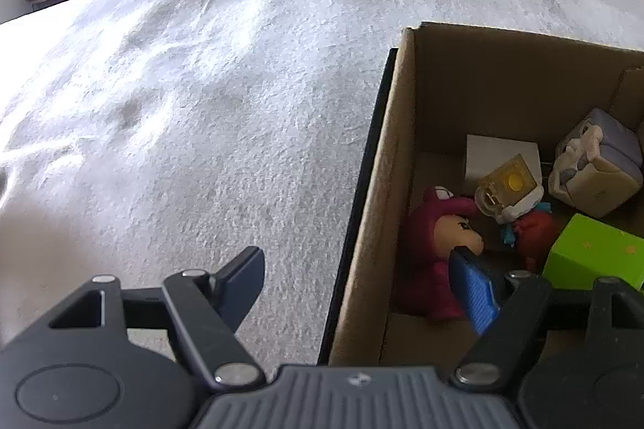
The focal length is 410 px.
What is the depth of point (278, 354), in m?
0.197
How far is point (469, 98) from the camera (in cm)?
22.7
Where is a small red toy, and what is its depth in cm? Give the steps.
Position in the image: (437, 227)
Edges: (423, 316), (454, 196)
Size in the image = √((454 - 423)² + (316 - 196)²) = 124 px
Real size ≈ 6.0 cm
Distance = focal length × real size / size in the image = 410 × 6.0 / 124 = 19.8 cm
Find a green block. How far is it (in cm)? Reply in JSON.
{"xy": [591, 250], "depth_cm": 16.1}
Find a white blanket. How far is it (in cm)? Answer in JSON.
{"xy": [151, 127], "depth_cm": 34.4}
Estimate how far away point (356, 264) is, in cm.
12.2
